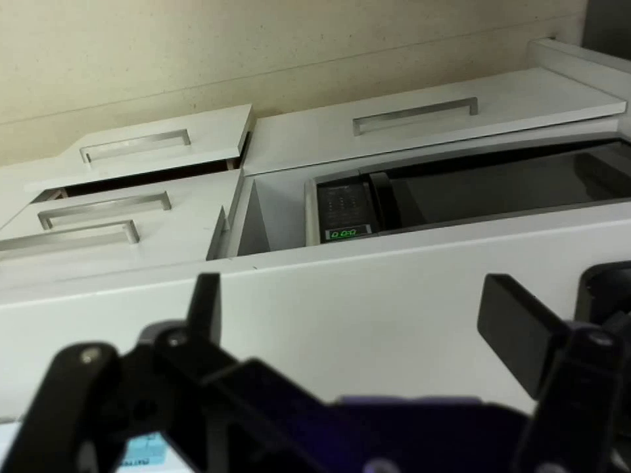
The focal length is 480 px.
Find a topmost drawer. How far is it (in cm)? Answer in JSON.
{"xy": [198, 138], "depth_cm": 107.3}
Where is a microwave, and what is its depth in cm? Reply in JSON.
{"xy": [390, 198], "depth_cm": 77.1}
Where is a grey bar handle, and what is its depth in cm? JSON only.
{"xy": [463, 102], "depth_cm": 98.3}
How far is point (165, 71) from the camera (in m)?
1.404
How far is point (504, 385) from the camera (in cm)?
63.3
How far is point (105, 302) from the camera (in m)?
0.587
